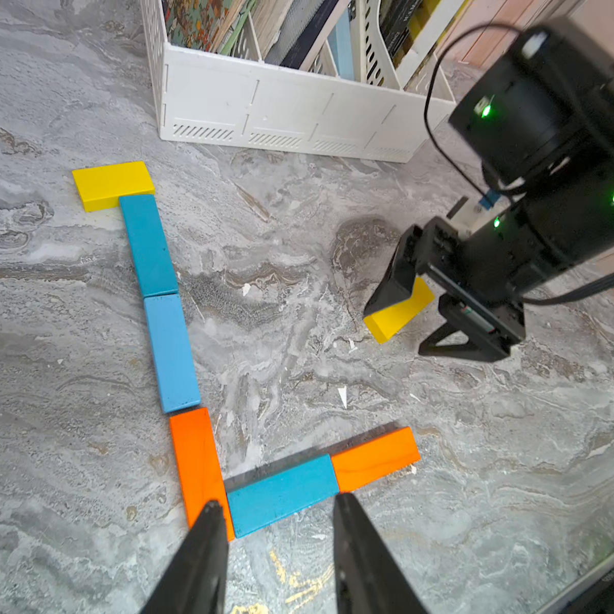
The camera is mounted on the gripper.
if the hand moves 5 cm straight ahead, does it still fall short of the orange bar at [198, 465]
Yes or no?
yes

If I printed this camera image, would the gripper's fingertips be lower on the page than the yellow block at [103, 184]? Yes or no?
yes

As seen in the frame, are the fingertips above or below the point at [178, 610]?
above

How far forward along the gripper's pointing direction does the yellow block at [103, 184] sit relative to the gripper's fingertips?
24.4 cm

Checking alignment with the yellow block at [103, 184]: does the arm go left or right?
left

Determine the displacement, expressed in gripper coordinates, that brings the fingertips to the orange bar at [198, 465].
left by 5.9 cm, down by 11.5 cm, forward by 11.3 cm

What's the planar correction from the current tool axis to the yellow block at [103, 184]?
left by 15.0 cm, up by 4.8 cm

